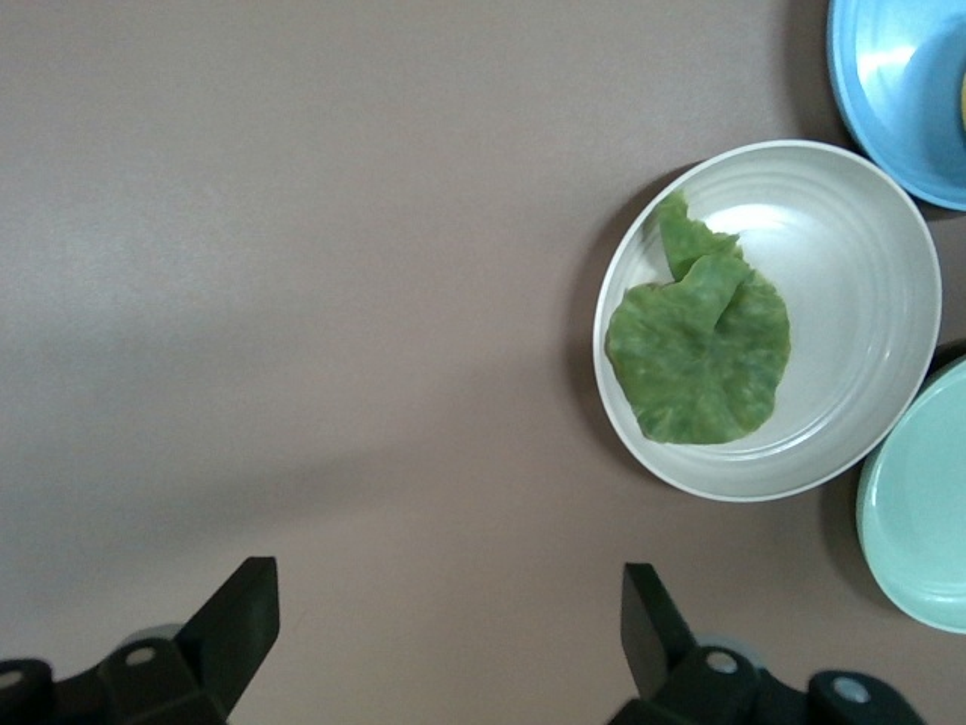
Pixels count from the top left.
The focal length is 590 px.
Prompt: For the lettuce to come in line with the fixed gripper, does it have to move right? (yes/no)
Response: No.

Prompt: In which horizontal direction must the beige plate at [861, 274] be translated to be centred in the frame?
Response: left

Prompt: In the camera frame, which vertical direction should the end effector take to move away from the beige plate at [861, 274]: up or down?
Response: down

